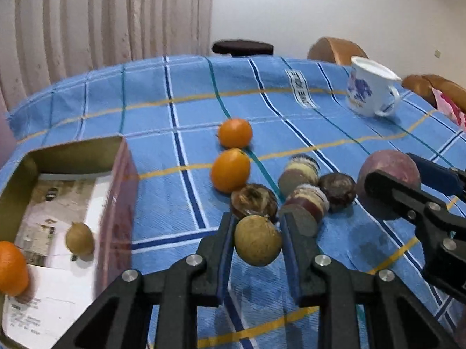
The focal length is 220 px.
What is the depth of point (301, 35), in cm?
214.2
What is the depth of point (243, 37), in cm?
224.3
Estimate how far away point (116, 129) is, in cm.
25.3
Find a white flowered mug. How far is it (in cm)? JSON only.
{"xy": [371, 89], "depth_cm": 33.3}
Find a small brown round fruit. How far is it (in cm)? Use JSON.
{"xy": [258, 242], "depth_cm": 10.2}
